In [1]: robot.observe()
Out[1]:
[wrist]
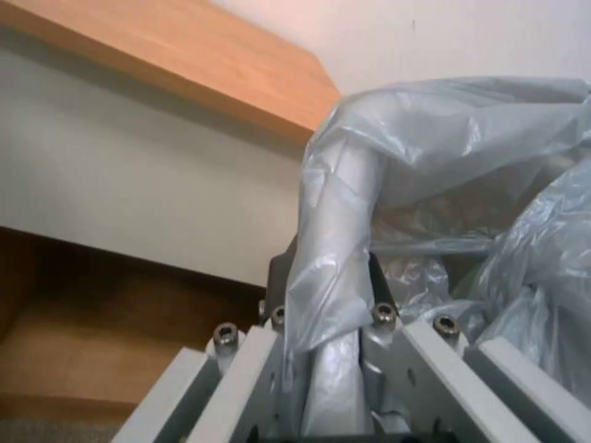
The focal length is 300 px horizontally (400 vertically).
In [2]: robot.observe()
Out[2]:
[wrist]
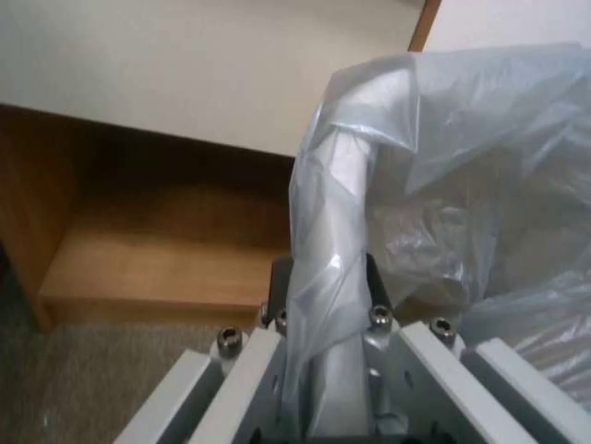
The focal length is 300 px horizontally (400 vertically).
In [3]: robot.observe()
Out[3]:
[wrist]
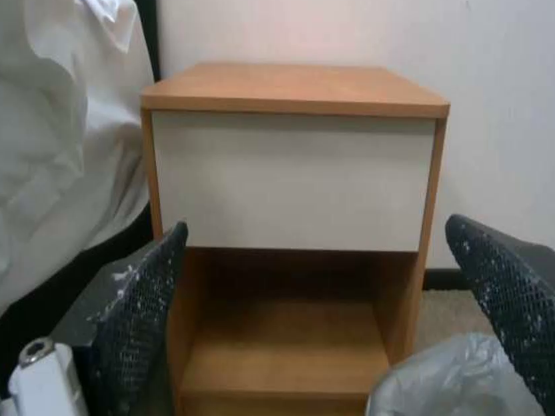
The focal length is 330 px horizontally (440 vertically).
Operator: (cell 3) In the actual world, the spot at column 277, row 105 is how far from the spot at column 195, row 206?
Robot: 0.16 m
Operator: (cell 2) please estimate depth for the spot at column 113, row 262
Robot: 0.43 m
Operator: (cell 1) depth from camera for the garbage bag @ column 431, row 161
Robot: 0.13 m
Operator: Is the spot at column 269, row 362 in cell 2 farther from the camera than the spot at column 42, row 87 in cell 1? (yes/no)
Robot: No
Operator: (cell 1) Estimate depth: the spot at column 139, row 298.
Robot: 0.53 m
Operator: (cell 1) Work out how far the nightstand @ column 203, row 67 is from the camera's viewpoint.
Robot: 0.27 m
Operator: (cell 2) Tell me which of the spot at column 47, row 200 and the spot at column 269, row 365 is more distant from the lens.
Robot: The spot at column 47, row 200
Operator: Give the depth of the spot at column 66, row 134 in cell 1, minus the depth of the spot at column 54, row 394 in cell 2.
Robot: -0.12 m
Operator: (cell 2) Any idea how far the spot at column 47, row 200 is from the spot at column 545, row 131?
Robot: 0.50 m
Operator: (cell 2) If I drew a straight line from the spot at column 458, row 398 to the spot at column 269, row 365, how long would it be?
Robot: 0.05 m
